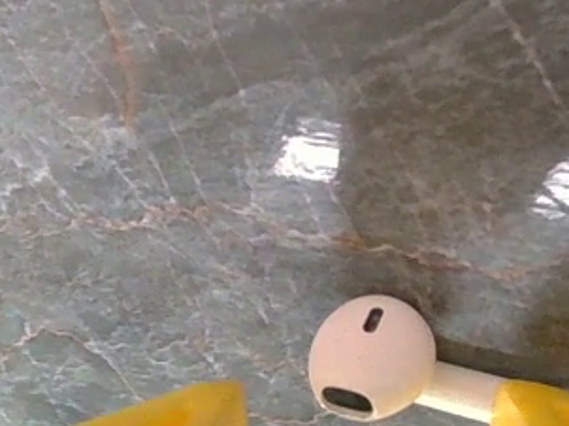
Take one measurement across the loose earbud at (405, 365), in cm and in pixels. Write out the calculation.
Real span ≈ 1.3 cm
Edge pixels: (405, 302), (405, 408)
Apparent span = 408 − 302 = 106 px
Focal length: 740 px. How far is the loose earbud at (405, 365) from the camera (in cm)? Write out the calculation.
Distance = focal length × real span / apparent span = 740 × 1.3 / 106 = 9.1 cm
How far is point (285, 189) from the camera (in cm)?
9.5
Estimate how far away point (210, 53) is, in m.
0.089
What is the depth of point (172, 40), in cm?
9.0
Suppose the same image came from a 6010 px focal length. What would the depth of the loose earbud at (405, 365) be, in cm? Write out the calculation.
Distance = focal length × real span / apparent span = 6010 × 1.3 / 106 = 73.7 cm
